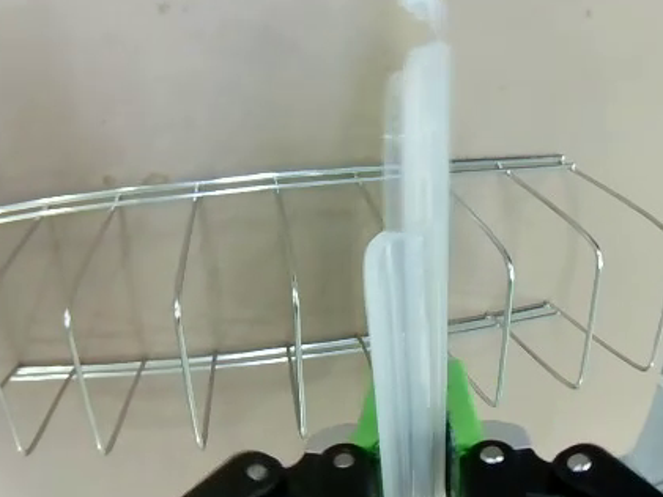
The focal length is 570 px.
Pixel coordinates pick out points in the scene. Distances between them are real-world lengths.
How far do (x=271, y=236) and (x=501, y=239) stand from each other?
119 millimetres

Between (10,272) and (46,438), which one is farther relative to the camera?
(46,438)

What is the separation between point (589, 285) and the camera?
12.18 inches

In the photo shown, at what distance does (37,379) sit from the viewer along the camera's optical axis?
280mm

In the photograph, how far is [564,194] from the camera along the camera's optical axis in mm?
286

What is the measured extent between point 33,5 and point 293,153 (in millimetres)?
142

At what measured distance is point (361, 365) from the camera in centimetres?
30.4

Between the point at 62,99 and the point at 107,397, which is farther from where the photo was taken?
the point at 107,397

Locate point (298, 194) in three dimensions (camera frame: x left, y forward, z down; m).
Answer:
(0.016, 0.267, -0.025)

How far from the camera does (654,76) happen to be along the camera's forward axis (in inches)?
10.61

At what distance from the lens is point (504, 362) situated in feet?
1.024

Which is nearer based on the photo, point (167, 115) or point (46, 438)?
point (167, 115)

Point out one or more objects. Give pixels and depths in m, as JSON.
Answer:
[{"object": "rack", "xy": [287, 302], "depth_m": 0.285}]

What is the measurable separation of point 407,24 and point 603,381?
0.257 metres

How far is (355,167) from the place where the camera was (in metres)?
0.266

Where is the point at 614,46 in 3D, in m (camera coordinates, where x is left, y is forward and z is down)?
(-0.148, 0.261, -0.106)

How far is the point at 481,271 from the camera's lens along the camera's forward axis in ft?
0.968

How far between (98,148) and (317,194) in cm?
10.6
